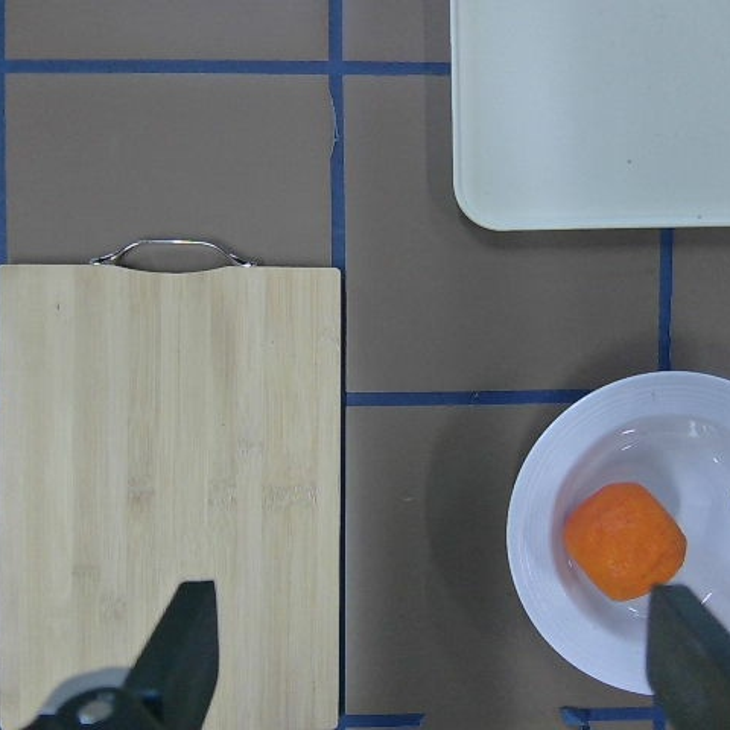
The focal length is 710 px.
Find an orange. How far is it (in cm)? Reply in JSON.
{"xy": [627, 543], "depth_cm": 46.7}
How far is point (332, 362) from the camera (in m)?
0.503
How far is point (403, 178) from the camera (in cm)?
50.8
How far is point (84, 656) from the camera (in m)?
0.503
